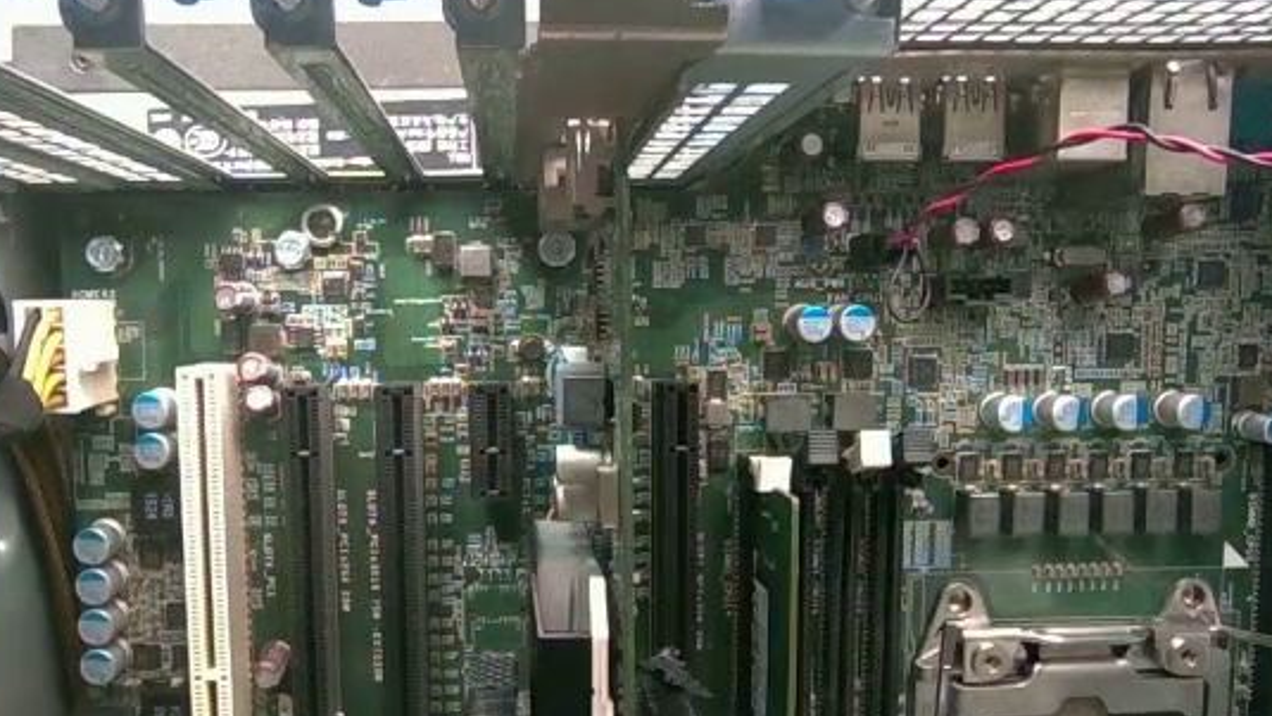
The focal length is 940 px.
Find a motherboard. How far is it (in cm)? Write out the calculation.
Location: (857, 495)
Edge pixels: (85, 563), (1266, 485)
Size in the image = sqrt((1266 - 85)^2 + (563 - 485)^2) = 1184 px
True size ≈ 27.1 cm
Depth = focal length * true size / size in the image = 940 * 27.1 / 1184 = 21.5 cm
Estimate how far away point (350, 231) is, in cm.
20.8
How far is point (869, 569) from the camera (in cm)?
21.4
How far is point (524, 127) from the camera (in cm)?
13.9
